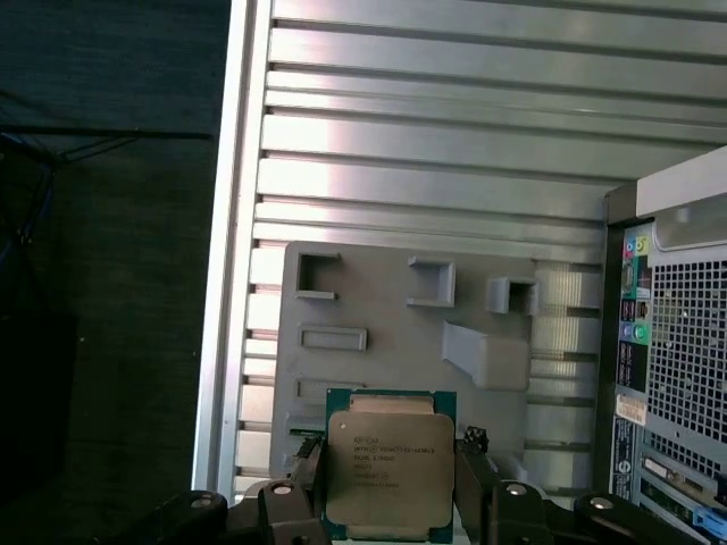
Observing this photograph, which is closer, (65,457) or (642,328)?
(642,328)

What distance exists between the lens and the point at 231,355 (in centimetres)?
39.1

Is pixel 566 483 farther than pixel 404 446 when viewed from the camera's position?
Yes

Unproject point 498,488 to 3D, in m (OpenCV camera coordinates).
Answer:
(0.034, 0.053, 0.113)

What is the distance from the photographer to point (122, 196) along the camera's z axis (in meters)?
1.231

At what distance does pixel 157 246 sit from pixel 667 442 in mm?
1212

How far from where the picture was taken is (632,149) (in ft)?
1.313

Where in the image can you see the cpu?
(391,464)

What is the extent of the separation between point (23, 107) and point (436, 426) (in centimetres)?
155.8

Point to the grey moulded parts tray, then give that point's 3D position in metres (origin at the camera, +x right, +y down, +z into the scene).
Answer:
[386,341], at (0.021, 0.054, 0.387)

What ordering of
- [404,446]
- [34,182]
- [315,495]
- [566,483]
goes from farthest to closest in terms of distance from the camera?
1. [34,182]
2. [566,483]
3. [404,446]
4. [315,495]

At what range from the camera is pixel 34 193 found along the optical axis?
1.145 meters

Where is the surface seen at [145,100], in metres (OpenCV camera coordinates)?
(-0.603, -0.498, 1.245)

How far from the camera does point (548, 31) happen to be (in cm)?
40.2

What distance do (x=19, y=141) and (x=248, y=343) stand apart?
100.2 cm

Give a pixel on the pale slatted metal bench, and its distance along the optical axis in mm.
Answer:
[456, 149], 399 mm

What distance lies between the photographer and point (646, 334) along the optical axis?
34.2 centimetres

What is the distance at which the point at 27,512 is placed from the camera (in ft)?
3.958

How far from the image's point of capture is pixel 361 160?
399 millimetres

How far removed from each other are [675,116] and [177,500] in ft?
1.588
